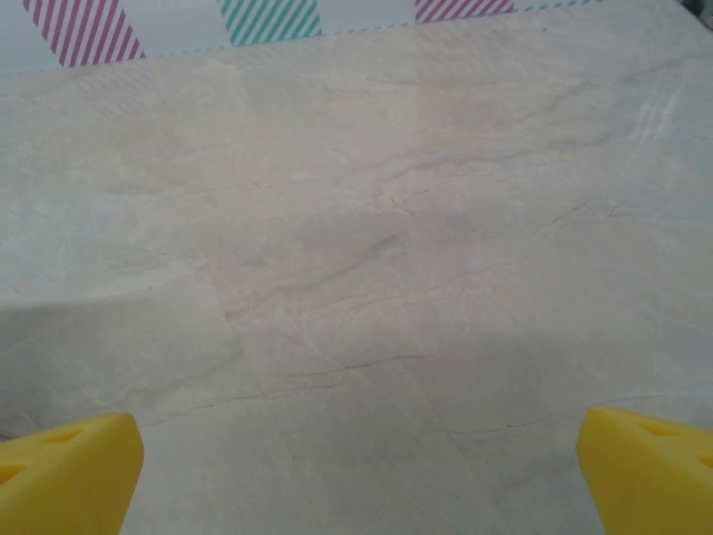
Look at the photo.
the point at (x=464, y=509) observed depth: 6in
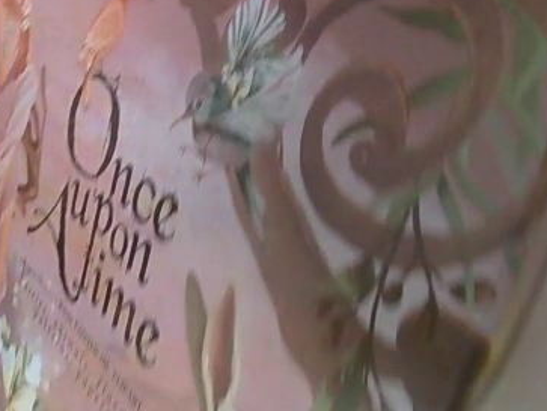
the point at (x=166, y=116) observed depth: 5in
